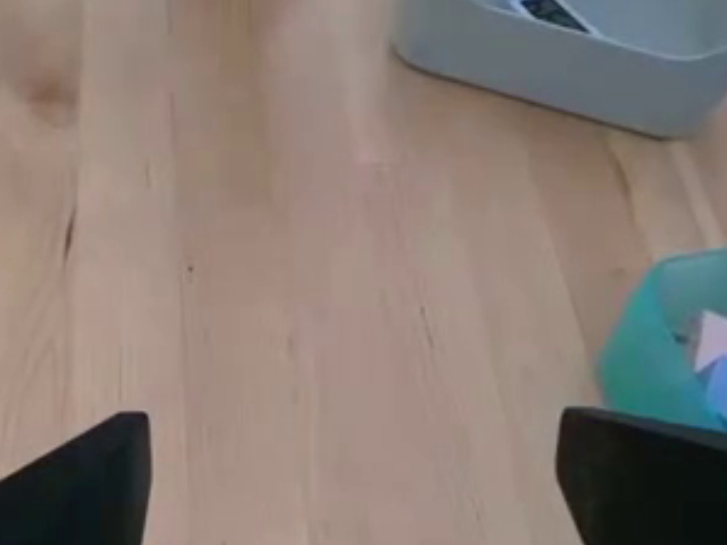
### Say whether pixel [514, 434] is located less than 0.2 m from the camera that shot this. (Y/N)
N

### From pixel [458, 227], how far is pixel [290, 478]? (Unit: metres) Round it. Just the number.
0.15

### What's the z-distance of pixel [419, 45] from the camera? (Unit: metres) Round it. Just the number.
0.44

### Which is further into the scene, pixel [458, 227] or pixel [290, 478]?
pixel [458, 227]

